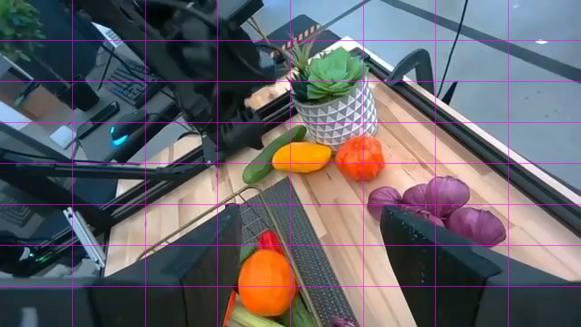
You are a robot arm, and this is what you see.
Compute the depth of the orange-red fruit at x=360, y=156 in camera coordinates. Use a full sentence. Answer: Looking through the camera, the orange-red fruit at x=360, y=156 is about 18.0 inches away.
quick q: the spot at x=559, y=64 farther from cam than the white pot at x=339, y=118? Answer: yes
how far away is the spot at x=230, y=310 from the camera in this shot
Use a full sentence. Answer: The scene depth at the spot at x=230, y=310 is 13.7 inches.
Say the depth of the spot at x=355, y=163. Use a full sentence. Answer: The distance from the camera to the spot at x=355, y=163 comes out to 18.0 inches.
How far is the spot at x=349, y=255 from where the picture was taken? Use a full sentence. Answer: The spot at x=349, y=255 lies at roughly 16.9 inches from the camera.
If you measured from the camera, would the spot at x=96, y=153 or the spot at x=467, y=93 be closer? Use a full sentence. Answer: The nearer to the camera, of the spot at x=96, y=153 and the spot at x=467, y=93, is the spot at x=96, y=153.
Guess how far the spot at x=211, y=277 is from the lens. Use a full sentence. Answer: The spot at x=211, y=277 is at a depth of 2.9 inches.
